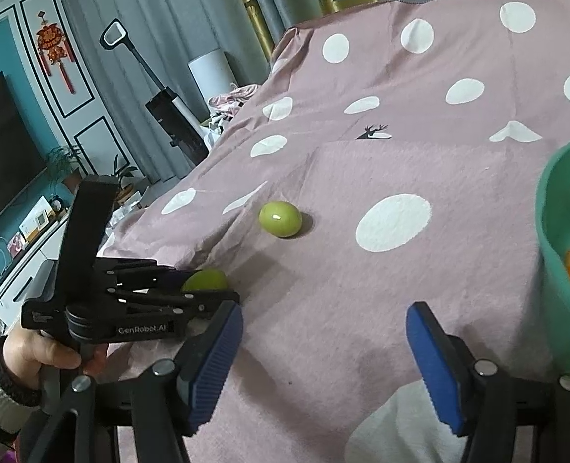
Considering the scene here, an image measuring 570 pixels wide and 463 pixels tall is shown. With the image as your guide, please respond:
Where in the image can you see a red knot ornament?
(54, 48)

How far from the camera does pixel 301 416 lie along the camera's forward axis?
5.62 inches

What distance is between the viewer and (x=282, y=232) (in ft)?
0.966

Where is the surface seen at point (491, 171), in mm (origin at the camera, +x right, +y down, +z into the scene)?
(168, -50, 207)

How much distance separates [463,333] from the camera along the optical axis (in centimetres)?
12.8

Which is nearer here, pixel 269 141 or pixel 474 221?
pixel 474 221

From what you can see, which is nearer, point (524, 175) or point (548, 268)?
point (548, 268)

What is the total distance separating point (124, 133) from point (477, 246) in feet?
8.677

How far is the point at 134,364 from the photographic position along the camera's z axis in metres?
0.225

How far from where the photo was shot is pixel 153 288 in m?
0.264

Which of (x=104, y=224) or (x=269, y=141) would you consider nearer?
(x=104, y=224)

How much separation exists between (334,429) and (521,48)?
559mm

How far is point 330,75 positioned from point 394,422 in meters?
0.649

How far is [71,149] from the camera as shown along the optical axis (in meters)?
1.896

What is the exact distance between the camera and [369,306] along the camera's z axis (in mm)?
193

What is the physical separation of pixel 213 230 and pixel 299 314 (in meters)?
0.143

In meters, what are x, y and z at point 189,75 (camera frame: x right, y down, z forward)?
(-0.547, -0.835, 1.460)

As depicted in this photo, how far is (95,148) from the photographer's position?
206.0cm
